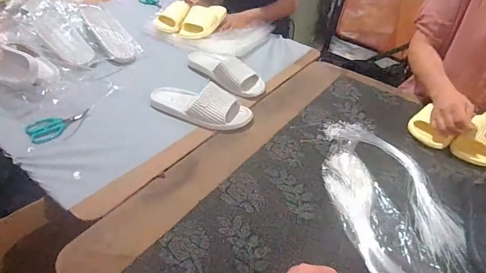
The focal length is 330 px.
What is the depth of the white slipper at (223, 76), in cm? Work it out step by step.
Opposite edges: (194, 51), (261, 94)
Real span parallel to the image plane ≈ 24.1 cm
Span in pixels = √((261 − 194)² + (94 − 51)²) = 80 px
Depth = focal length × real span ÷ span in pixels = 330 × 24.1 ÷ 80 = 99.4 cm
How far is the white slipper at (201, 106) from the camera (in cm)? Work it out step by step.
Opposite edges: (157, 88), (248, 123)
Real span parallel to the image plane ≈ 25.5 cm
Span in pixels = √((248 − 157)² + (123 − 88)²) = 97 px
Depth = focal length × real span ÷ span in pixels = 330 × 25.5 ÷ 97 = 86.8 cm
